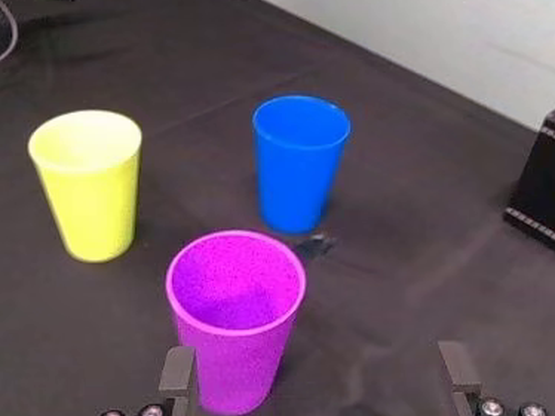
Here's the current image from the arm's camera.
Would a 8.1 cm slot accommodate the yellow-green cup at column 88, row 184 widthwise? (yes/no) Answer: Yes.
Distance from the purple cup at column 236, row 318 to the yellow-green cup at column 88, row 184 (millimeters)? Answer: The distance is about 112 mm.
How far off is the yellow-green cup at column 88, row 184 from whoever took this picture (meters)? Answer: The camera is 0.330 m from the yellow-green cup at column 88, row 184.
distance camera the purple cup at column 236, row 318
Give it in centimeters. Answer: It's 32.6 cm away.
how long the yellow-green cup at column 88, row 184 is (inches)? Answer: 3.8 in end to end.
